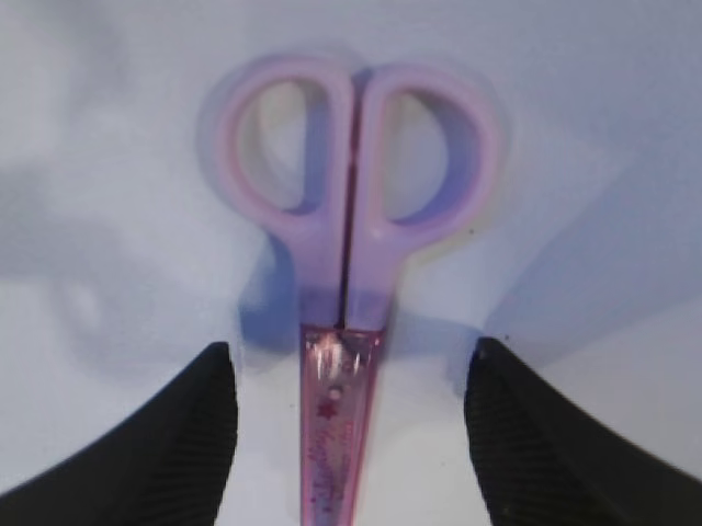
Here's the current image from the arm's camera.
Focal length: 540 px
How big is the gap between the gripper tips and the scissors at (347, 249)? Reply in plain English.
26 millimetres.
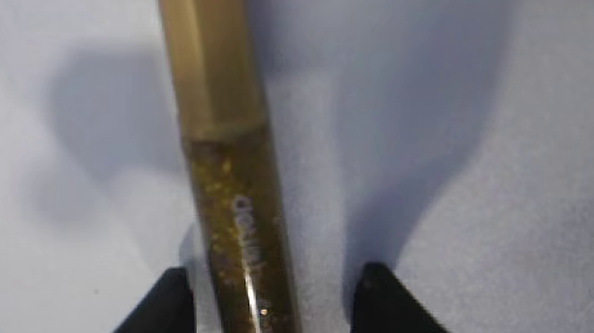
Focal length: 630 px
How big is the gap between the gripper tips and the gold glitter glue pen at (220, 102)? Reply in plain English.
43 millimetres.
